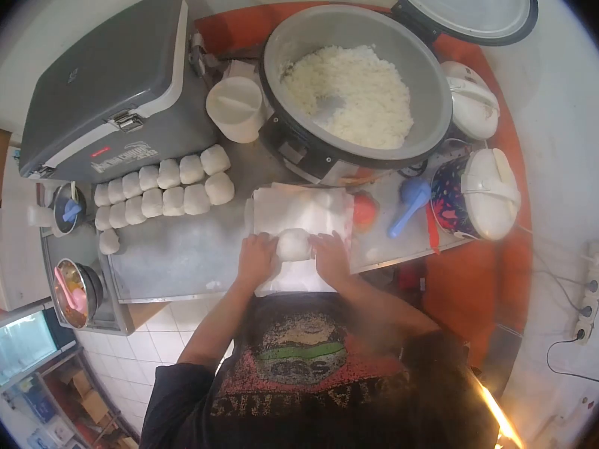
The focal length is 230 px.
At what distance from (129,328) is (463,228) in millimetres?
1174

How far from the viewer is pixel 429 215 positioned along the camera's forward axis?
65.4cm

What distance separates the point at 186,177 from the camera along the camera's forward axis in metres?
0.578

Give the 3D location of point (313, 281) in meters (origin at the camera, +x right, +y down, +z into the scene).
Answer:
(0.040, 0.157, 0.618)

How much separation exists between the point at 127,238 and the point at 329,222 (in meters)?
0.648

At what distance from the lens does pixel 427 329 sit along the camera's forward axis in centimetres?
35.2

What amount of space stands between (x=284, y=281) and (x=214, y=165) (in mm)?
376

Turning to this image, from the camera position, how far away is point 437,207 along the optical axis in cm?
59.9

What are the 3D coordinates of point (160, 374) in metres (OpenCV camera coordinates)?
(-0.247, 0.268, 0.286)

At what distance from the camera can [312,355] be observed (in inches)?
11.03

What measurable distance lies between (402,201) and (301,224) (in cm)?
32.4

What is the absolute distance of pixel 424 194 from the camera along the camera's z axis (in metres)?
0.605

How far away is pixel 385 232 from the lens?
663mm

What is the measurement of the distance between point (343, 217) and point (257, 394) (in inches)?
19.34

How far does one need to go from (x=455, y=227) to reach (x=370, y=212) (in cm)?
27.1

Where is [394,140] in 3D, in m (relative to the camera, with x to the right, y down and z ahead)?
(0.218, -0.193, 0.472)

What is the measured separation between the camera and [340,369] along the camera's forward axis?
238 millimetres

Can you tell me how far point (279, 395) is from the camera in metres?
0.206
